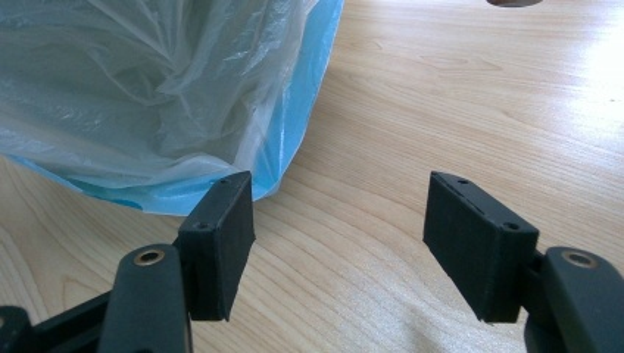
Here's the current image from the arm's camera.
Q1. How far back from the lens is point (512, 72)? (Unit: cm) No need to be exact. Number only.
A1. 23

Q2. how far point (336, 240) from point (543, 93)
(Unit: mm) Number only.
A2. 169

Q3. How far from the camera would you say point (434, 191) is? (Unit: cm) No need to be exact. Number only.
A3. 10

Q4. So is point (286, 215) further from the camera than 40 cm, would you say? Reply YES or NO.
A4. NO

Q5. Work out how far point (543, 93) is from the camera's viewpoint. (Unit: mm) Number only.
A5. 206

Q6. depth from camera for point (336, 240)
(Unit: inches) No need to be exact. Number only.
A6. 6

